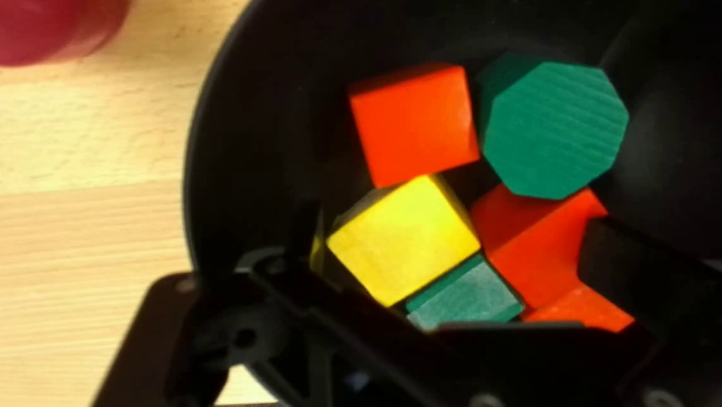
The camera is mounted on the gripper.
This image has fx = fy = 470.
The distance between the lens and the spot at (77, 140) is 18.3 cm.
Of the spot at (622, 149) and the radish at (37, 13), the lower depth value goes to the radish at (37, 13).
Looking through the camera, the spot at (696, 55) is about 14.0 cm away.
